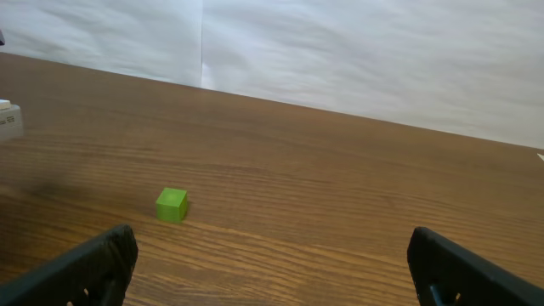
pixel (x=486, y=189)/pixel (x=299, y=23) farther from lens: Pixel (x=299, y=23)
nearest pick (pixel (x=425, y=110), pixel (x=417, y=159)): Pixel (x=417, y=159)
shallower of pixel (x=137, y=150) and pixel (x=350, y=65): Pixel (x=137, y=150)
